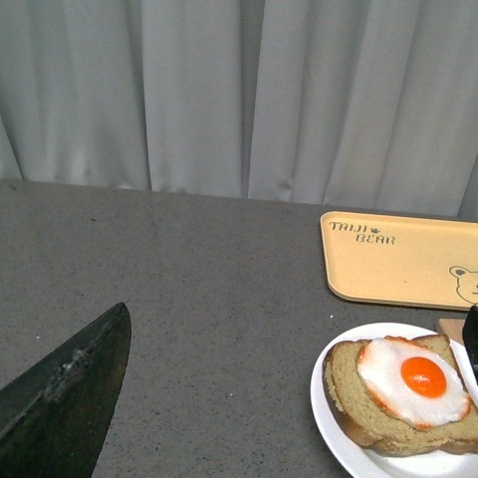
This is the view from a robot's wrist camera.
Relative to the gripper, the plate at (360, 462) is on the right.
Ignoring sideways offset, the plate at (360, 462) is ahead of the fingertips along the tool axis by 11 cm.
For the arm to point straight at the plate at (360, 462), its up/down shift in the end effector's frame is 25 cm down.
